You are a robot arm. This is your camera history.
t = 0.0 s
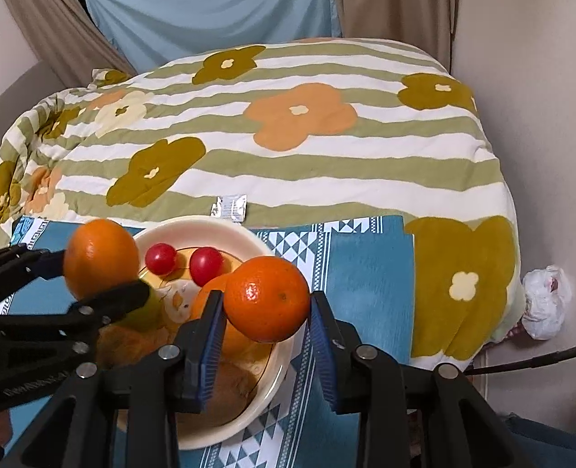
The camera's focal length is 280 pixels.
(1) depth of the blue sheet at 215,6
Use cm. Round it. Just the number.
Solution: 100
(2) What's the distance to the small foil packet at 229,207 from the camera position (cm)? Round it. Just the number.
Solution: 53
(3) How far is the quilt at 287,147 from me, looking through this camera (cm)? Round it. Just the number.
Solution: 61
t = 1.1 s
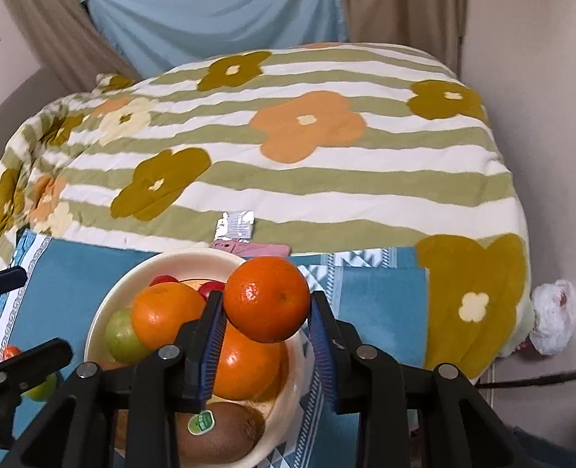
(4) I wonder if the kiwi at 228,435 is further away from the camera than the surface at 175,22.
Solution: nope
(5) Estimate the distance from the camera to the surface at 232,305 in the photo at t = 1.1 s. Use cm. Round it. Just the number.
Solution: 11
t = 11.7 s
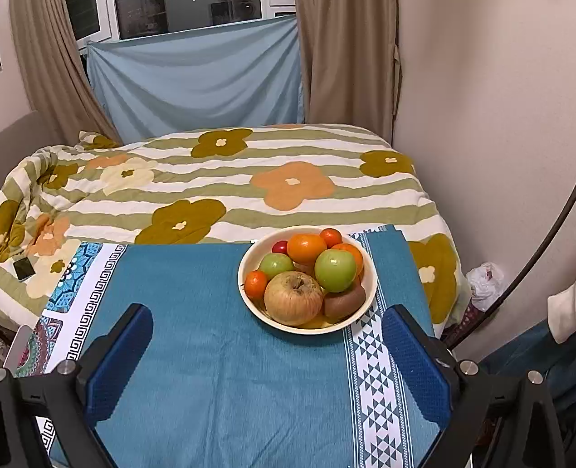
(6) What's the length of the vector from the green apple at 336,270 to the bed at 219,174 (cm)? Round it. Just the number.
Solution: 80
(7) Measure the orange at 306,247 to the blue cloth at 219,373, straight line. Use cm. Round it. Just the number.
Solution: 21
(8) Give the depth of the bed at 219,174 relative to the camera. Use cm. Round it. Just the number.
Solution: 102
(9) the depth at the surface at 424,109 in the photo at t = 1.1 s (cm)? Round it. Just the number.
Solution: 60
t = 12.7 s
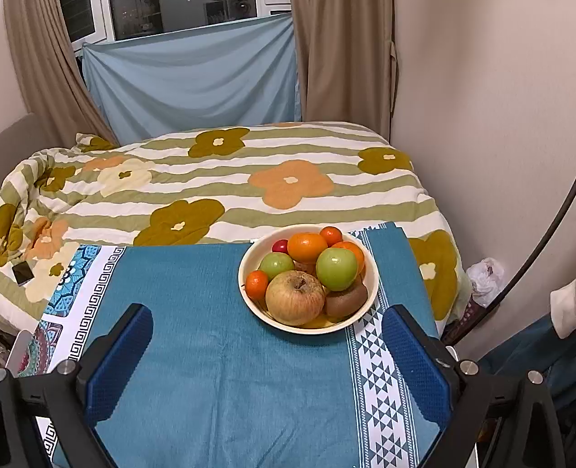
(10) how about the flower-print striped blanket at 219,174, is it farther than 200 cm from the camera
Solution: nope
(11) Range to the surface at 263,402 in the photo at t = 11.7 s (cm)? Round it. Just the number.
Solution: 29
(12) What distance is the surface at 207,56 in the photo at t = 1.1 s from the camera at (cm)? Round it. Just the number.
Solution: 123
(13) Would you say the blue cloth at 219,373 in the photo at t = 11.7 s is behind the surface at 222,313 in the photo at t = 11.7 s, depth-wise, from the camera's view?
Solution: nope
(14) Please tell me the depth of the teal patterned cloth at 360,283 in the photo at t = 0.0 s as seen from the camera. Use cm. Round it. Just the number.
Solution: 22
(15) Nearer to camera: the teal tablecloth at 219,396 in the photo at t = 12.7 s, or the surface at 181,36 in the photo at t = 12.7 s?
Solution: teal tablecloth at 219,396 in the photo at t = 12.7 s
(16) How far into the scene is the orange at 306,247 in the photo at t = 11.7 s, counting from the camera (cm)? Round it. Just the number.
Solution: 39
